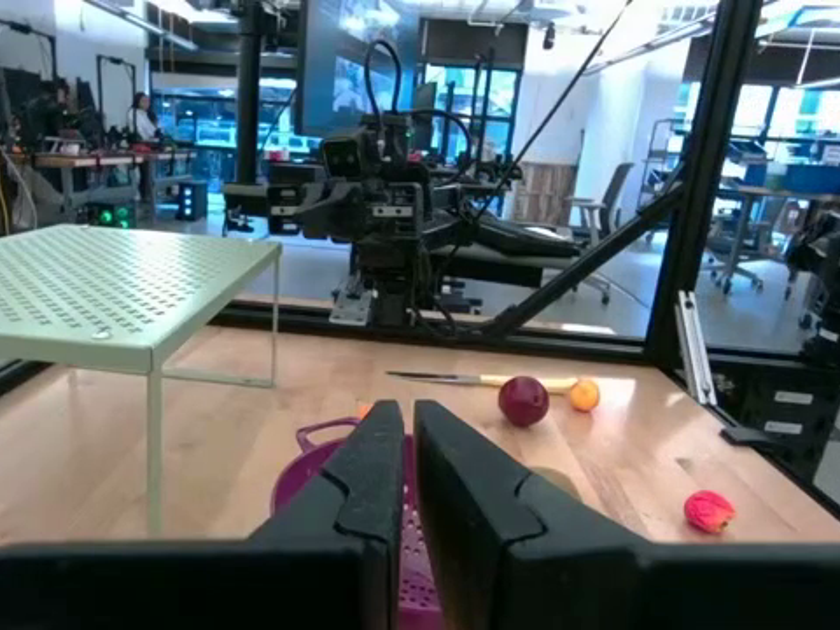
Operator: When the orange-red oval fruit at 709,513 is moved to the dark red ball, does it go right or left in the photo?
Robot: left
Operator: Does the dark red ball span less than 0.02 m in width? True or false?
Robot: False
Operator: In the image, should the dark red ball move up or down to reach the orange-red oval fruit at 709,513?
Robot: down
